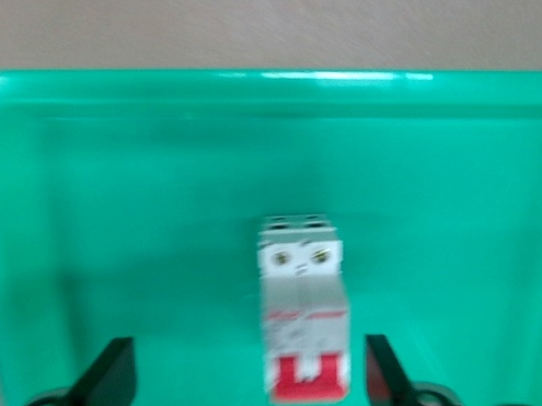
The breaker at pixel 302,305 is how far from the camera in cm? 17.7 cm
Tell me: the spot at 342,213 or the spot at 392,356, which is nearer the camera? The spot at 392,356
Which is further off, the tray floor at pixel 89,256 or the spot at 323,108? The tray floor at pixel 89,256
